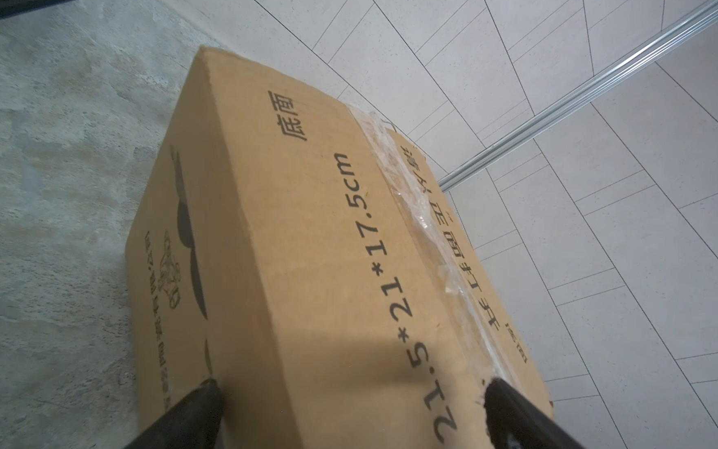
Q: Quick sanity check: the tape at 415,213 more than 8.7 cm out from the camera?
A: Yes.
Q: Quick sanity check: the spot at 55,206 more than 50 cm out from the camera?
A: No.
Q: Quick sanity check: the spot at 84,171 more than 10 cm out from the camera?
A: Yes.
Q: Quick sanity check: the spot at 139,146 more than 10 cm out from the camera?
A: Yes.
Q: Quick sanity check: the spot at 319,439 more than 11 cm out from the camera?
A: No.
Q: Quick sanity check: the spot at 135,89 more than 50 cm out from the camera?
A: No.
